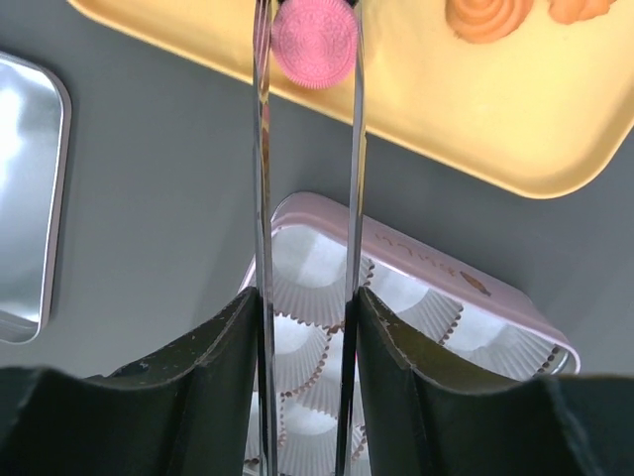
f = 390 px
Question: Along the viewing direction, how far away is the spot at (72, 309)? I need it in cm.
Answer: 26.8 cm

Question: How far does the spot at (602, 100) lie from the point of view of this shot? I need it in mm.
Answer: 206 mm

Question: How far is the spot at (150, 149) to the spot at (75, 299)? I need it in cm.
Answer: 12.3 cm

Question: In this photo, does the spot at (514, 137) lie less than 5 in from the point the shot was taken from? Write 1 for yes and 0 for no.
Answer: 0

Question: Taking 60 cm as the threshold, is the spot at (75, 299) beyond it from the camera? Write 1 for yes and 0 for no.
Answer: 0

